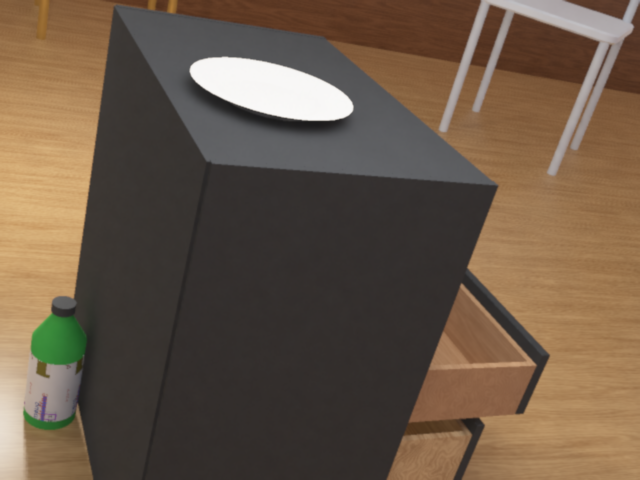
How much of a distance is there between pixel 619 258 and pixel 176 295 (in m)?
1.672

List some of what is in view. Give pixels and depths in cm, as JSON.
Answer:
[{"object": "bottle", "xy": [55, 368], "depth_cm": 106.4}]

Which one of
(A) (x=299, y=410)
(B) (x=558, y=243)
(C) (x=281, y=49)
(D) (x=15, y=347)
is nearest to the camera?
(A) (x=299, y=410)

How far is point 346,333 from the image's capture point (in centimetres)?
82.9

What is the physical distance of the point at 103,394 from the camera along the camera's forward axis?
101.4 centimetres

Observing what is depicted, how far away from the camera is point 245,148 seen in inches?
28.53

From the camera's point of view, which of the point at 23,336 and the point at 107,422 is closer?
the point at 107,422

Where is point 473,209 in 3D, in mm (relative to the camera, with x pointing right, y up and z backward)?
(149, 30, -807)

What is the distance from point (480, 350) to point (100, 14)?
2.319m

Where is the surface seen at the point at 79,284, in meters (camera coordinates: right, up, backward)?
(-0.345, -0.064, -1.188)

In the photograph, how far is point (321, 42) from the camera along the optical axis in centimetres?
113.6

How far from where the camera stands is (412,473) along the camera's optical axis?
3.318ft

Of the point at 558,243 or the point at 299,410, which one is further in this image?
the point at 558,243

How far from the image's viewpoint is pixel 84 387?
112.8cm

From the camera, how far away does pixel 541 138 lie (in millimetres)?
2964

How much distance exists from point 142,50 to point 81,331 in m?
0.392

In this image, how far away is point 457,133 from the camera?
276.3 centimetres

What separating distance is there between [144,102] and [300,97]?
0.540 ft
